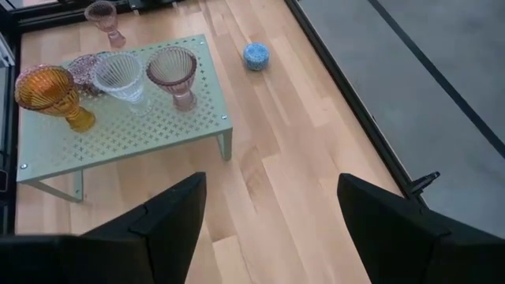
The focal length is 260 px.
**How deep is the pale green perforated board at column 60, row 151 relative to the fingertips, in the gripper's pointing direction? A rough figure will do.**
0.26 m

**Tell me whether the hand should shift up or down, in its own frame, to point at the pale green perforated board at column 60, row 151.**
down

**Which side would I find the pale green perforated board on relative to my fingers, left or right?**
left

